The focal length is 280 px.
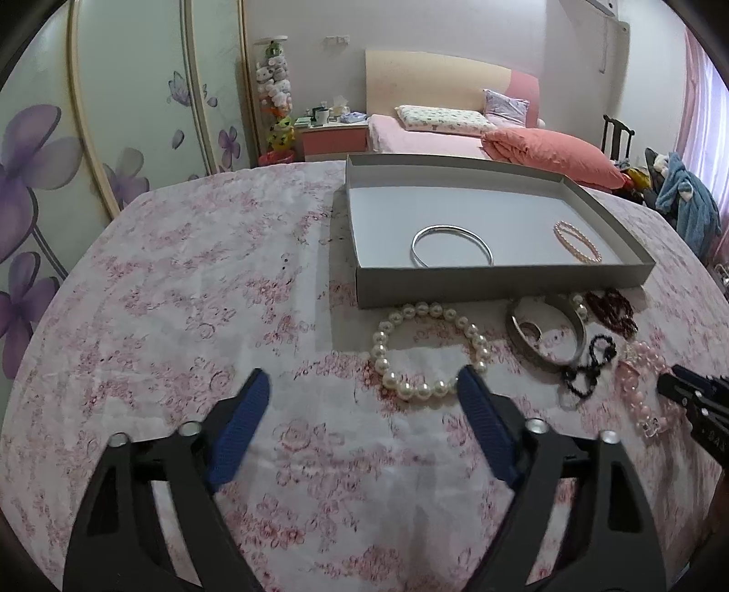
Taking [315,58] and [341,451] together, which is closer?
[341,451]

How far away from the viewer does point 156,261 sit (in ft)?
0.743

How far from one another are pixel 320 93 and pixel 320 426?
2.258 meters

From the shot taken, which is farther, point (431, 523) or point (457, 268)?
point (457, 268)

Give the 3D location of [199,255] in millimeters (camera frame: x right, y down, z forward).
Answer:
(-153, -38, 228)

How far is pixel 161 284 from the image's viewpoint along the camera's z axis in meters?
0.202

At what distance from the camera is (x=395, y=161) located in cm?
30.7

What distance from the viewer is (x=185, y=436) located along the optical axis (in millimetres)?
61

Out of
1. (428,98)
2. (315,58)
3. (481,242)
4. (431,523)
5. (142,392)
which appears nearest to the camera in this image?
(431,523)

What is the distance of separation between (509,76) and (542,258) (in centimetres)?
238.2

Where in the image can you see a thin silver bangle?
[450,243]

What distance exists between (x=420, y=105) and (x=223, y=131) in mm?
1420

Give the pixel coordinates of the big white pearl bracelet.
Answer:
[428, 350]

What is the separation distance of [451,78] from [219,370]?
2339mm

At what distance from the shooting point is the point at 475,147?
4.476ft

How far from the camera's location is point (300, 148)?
1810 millimetres

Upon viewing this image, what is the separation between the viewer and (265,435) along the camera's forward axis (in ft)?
0.410

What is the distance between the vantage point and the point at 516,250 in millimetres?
229

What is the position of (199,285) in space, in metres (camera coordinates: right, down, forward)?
(-0.133, -0.008, 0.200)

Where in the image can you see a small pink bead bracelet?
[577, 241]
